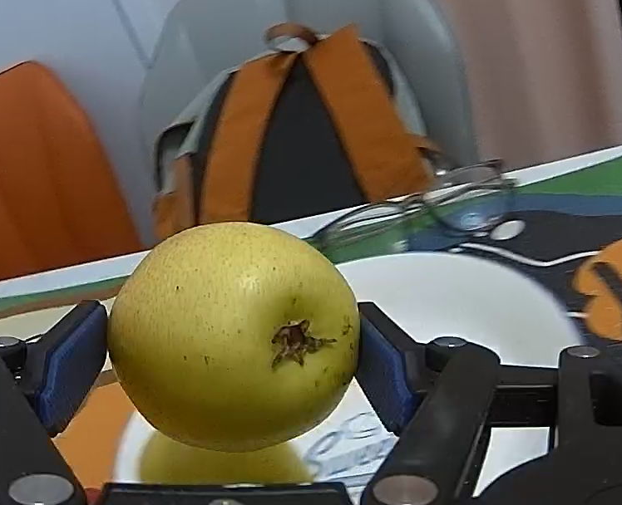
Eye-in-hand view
The z-distance from the camera to the surface at 154,355 is twelve centimetres.
From the lens, the surface at 531,92 is about one hundred forty-two centimetres away.
Measured from the camera, the surface at 590,394 is eight centimetres away.
